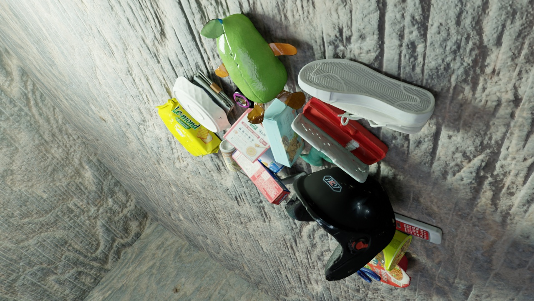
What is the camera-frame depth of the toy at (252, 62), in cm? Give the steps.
Edge pixels: (221, 18), (260, 123)
Real span across the view ~ 23.5 cm
Apparent span = sqrt((260 - 221)**2 + (123 - 18)**2) = 112 px
Focal length ~ 380 px
Depth = focal length * real span / apparent span = 380 * 23.5 / 112 = 79.7 cm
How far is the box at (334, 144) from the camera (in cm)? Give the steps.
Edge pixels: (304, 106), (377, 161)
Real span across the view ~ 19.7 cm
Apparent span = sqrt((377 - 304)**2 + (161 - 106)**2) = 91 px
Depth = focal length * real span / apparent span = 380 * 19.7 / 91 = 82.3 cm
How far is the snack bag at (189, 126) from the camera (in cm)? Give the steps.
Edge pixels: (159, 105), (213, 153)
Real span across the view ~ 24.7 cm
Apparent span = sqrt((213 - 159)**2 + (153 - 105)**2) = 72 px
Depth = focal length * real span / apparent span = 380 * 24.7 / 72 = 130.4 cm
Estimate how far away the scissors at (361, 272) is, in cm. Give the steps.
Edge pixels: (336, 248), (380, 280)
Real span across the view ~ 17.5 cm
Apparent span = sqrt((380 - 336)**2 + (280 - 248)**2) = 54 px
Depth = focal length * real span / apparent span = 380 * 17.5 / 54 = 123.1 cm
